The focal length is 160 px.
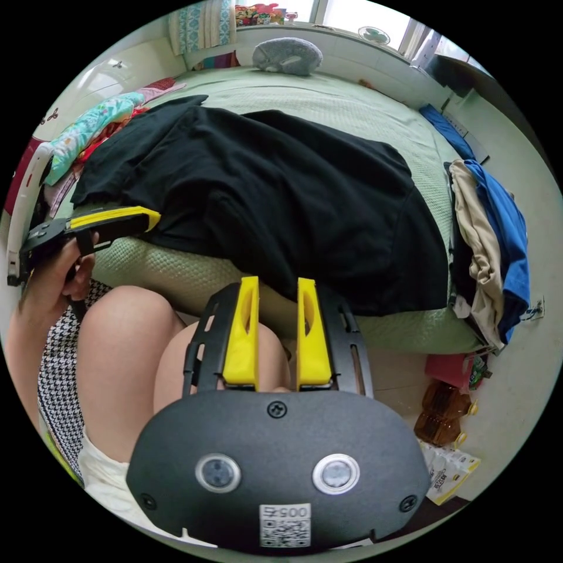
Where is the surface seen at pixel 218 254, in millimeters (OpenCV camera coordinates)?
(-75, -34, 180)

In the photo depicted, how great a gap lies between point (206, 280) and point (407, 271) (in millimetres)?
245

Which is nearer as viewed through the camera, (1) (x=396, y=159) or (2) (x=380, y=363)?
(1) (x=396, y=159)

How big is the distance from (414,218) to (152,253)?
0.363 meters

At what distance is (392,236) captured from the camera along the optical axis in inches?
6.74

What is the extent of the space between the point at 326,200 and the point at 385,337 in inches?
8.00

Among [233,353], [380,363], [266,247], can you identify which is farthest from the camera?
[380,363]

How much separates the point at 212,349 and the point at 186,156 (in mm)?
294

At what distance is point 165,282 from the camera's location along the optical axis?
195 millimetres

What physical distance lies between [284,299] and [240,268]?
0.203ft

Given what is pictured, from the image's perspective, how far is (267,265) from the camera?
176mm

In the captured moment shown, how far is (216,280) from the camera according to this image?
18.5 cm

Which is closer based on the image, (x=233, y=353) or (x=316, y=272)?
(x=233, y=353)

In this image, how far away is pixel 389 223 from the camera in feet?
0.573

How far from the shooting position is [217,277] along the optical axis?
0.184m

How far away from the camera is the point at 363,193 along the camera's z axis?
0.190 metres

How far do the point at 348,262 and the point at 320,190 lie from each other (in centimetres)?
10.2

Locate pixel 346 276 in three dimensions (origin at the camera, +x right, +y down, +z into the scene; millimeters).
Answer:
(72, -9, 175)

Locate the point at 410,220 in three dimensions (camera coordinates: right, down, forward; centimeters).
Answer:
(16.8, -8.4, 16.7)

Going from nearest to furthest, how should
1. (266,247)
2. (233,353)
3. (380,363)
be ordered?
(233,353)
(266,247)
(380,363)

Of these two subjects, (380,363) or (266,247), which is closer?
(266,247)

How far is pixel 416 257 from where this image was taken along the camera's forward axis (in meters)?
0.161

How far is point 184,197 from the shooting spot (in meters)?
0.178
